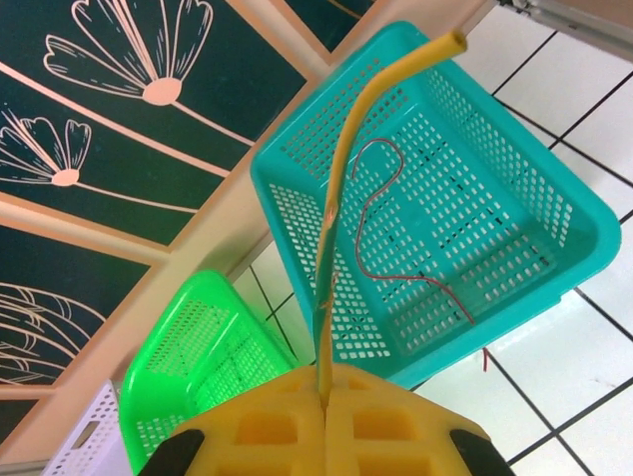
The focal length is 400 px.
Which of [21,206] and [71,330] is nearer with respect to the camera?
[21,206]

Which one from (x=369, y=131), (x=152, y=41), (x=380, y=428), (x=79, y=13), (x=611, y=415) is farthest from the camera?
(x=369, y=131)

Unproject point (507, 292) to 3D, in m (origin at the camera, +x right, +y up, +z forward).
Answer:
(0.190, -0.054, 0.389)

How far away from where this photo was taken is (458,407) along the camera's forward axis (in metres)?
0.387

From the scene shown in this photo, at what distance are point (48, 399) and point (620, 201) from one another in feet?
2.906

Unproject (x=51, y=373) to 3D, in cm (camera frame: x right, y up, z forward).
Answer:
(-44.2, -22.6, 64.9)

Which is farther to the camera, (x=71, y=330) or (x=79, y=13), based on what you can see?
(x=71, y=330)

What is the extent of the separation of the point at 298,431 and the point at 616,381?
0.370 m

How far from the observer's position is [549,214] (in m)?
0.344

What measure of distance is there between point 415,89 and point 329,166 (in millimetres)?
151

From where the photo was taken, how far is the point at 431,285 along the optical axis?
0.438 m

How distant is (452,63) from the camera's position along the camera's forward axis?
0.386 m

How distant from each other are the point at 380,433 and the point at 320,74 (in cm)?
49.7

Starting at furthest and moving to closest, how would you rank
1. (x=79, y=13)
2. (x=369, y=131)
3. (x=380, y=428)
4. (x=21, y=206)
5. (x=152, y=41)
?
(x=369, y=131) → (x=21, y=206) → (x=152, y=41) → (x=79, y=13) → (x=380, y=428)

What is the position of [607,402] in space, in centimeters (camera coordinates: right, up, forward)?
(24.1, -13.6, 32.2)

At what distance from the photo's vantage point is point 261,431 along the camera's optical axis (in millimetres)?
72

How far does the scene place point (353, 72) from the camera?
47.8cm

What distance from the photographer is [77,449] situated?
66.3 centimetres

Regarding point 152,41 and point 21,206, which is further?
point 21,206

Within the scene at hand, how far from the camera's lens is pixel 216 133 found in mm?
493

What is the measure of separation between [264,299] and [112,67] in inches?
13.78

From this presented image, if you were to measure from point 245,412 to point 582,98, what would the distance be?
0.475 metres

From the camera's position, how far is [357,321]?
1.440 feet
